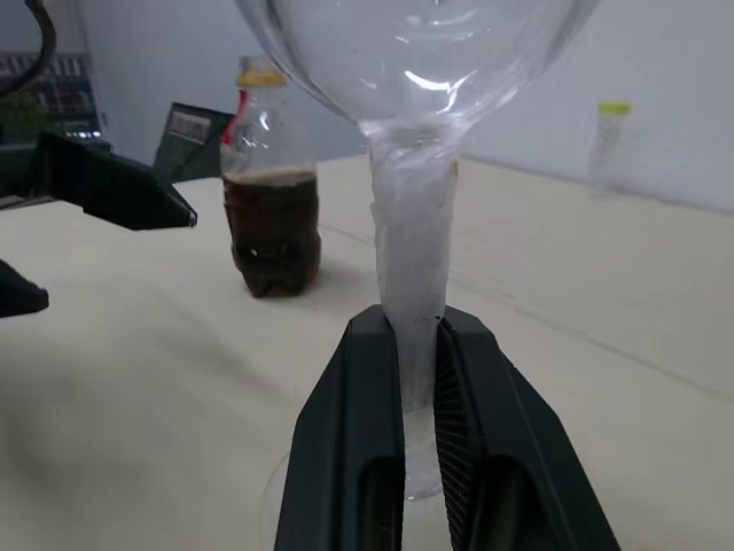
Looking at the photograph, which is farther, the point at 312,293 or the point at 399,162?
the point at 312,293

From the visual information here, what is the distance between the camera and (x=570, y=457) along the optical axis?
0.200 feet

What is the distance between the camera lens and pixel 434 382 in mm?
87

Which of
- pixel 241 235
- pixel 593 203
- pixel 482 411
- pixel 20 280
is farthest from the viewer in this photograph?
pixel 593 203

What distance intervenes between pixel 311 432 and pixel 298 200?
0.807ft

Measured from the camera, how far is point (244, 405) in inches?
8.28

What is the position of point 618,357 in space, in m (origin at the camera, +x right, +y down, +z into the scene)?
(0.141, 0.046, 0.247)

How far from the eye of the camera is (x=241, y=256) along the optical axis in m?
0.300

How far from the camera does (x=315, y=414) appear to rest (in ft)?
0.211

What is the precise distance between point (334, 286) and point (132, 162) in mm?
165

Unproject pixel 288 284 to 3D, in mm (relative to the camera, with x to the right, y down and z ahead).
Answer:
(-51, 6, 309)

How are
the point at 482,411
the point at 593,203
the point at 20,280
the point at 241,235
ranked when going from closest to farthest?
the point at 482,411
the point at 20,280
the point at 241,235
the point at 593,203

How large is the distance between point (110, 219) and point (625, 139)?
21.99 inches

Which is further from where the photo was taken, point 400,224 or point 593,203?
point 593,203

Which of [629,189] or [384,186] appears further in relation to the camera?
[629,189]

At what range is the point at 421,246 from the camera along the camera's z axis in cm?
7.9

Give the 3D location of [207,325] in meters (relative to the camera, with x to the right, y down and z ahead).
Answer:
(-0.096, 0.031, 0.276)

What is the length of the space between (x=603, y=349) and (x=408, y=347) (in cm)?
21.4

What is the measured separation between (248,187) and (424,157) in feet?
0.743

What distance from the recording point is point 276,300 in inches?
12.13

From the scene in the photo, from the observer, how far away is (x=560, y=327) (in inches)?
10.89

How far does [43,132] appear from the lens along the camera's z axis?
17.7cm

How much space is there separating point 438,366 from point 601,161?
20.58 inches
